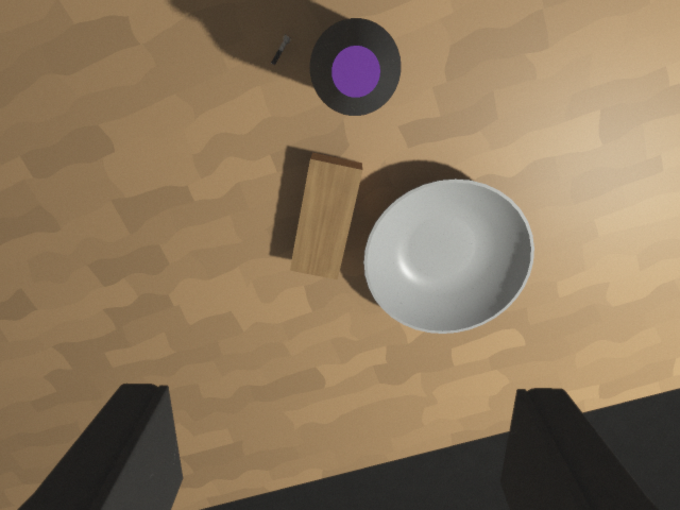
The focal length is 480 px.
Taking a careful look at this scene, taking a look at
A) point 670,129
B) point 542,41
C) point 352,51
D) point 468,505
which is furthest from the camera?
point 468,505

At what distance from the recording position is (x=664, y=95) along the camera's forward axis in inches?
17.74

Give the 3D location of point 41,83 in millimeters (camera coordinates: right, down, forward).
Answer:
(-286, -165, 458)

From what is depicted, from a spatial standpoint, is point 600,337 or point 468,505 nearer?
point 600,337

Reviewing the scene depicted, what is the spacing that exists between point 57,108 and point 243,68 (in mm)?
189

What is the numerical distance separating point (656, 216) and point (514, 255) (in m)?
0.155

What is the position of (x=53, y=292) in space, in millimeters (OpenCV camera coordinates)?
(-329, 43, 550)

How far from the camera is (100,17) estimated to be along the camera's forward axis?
0.435 m

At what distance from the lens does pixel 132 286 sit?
54.4 cm

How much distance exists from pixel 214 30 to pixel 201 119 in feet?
0.269

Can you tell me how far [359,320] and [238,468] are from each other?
11.24 inches

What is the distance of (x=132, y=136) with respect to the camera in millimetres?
477

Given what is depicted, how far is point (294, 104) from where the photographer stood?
46.1cm

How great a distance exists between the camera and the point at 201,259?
52.9cm

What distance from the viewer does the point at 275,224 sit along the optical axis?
1.675 feet

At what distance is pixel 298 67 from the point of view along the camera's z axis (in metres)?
0.448

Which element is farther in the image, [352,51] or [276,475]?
[276,475]
